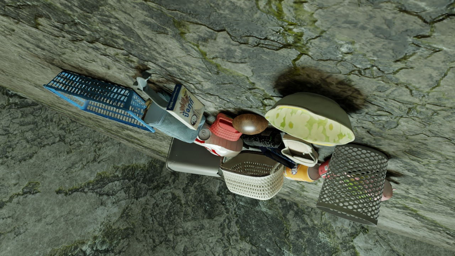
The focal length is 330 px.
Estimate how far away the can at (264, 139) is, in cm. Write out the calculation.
Edges: (241, 136), (281, 139)
True size parallel to the image plane ≈ 12.9 cm
Apparent size = √((281 − 241)² + (139 − 136)²) = 40 px
Distance = focal length × true size / apparent size = 330 × 12.9 / 40 = 106.4 cm
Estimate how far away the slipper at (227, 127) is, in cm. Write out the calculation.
Edges: (214, 121), (240, 137)
True size parallel to the image plane ≈ 10.0 cm
Apparent size = √((240 − 214)² + (137 − 121)²) = 31 px
Distance = focal length × true size / apparent size = 330 × 10.0 / 31 = 106.5 cm
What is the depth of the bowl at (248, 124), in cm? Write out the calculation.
Edges: (232, 121), (267, 126)
True size parallel to the image plane ≈ 10.4 cm
Apparent size = √((267 − 232)² + (126 − 121)²) = 35 px
Distance = focal length × true size / apparent size = 330 × 10.4 / 35 = 98.1 cm
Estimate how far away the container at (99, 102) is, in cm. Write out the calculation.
Edges: (43, 85), (142, 116)
True size parallel to the image plane ≈ 39.2 cm
Apparent size = √((142 − 43)² + (116 − 85)²) = 104 px
Distance = focal length × true size / apparent size = 330 × 39.2 / 104 = 124.4 cm
